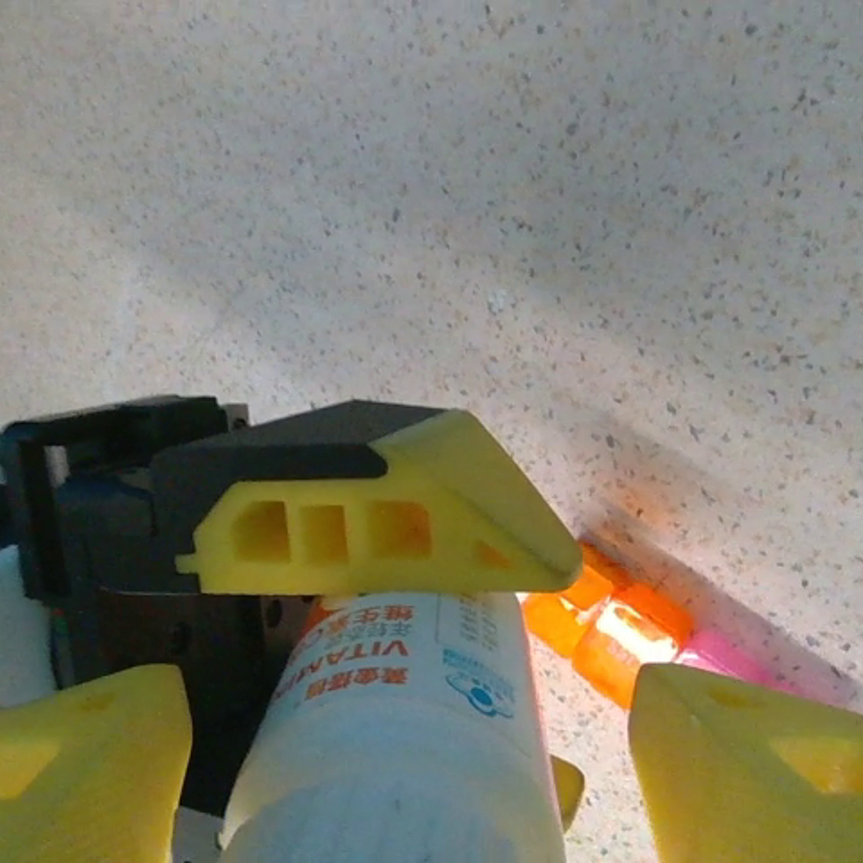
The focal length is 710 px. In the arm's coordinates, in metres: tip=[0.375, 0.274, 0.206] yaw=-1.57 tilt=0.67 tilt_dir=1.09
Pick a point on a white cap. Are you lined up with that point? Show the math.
White cap: at (353, 818)
Going straight down, the gripper lands at: (408, 700)
Error right in the picture ≈ 0.007 m (as if seen from straight overhead; perspective puts the point's pixel left of the landing spot)
Error up in the picture ≈ -0.002 m
Picture right, in the arm's axes = (cos(yaw), sin(yaw)) = (cos(-1.57), sin(-1.57)) = (0.001, -1.000)
Picture up, in the arm's axes = (-sin(yaw), cos(yaw)) = (1.000, 0.001)
Move = error right × picture right + error up × picture up = 0.007 × (0.001, -1.000) + (-0.002) × (1.000, 0.001) = (-0.002, -0.007) m
New position = tip + move = (0.375, 0.274) + (-0.002, -0.007) = (0.373, 0.267) m
Length of the move = √((-0.002)² + (-0.007)²) = 0.007 m
Lined up (within 0.02 m)? 0.007 < 0.02, so yes
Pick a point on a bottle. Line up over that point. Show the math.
Bottle: at (398, 754)
Going straight down, the gripper lands at: (408, 700)
Error right in the picture ≈ 0.006 m
Error up in the picture ≈ 0.000 m
Picture right, in the arm's axes = (cos(yaw), sin(yaw)) = (cos(-1.57), sin(-1.57)) = (0.001, -1.000)
Picture up, in the arm's axes = (-sin(yaw), cos(yaw)) = (1.000, 0.001)
Move = error right × picture right + error up × picture up = 0.006 × (0.001, -1.000) + 0.000 × (1.000, 0.001) = (0.000, -0.006) m
New position = tip + move = (0.375, 0.274) + (0.000, -0.006) = (0.375, 0.268) m
Length of the move = √(0.000² + (-0.006)²) = 0.006 m
Lined up before moving (within 0.02 m)? 0.006 < 0.02, so yes
